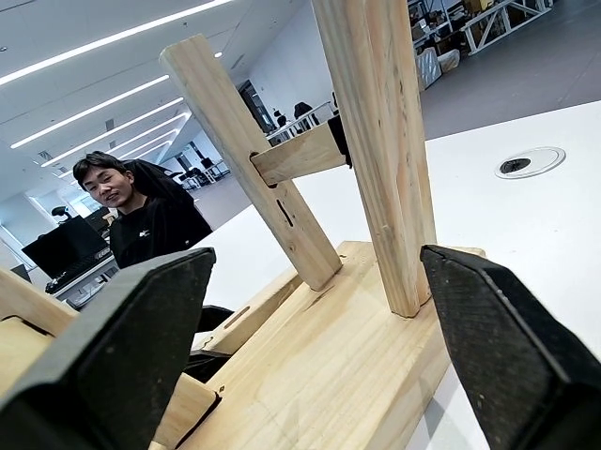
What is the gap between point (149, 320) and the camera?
6.3 cm

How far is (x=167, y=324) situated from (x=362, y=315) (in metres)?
0.134

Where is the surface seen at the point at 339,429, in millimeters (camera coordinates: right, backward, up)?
(13, -130, -87)

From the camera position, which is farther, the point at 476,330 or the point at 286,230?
the point at 286,230

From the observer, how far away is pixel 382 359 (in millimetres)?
147

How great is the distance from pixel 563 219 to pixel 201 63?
0.274m

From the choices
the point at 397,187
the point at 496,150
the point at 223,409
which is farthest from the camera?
the point at 496,150

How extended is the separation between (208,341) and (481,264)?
248 millimetres

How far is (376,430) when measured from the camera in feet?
0.401

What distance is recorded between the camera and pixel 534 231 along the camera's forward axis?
20.6cm

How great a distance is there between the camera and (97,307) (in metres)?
0.058

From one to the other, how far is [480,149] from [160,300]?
388 mm

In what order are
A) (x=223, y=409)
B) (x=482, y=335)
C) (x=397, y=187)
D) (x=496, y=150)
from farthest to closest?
(x=496, y=150)
(x=223, y=409)
(x=397, y=187)
(x=482, y=335)

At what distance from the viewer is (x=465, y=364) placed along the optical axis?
0.248 feet

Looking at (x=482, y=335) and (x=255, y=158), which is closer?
(x=482, y=335)

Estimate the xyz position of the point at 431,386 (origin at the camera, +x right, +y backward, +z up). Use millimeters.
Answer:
(62, -147, -77)

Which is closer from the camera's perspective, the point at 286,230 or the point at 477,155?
the point at 286,230

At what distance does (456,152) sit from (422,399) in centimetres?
32.8

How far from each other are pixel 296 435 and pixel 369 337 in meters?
0.062

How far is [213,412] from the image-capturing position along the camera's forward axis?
186 mm

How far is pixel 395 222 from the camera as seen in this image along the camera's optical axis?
120 millimetres

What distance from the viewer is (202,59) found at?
195mm

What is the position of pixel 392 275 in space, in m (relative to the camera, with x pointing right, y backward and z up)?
(0.039, -0.138, -0.018)
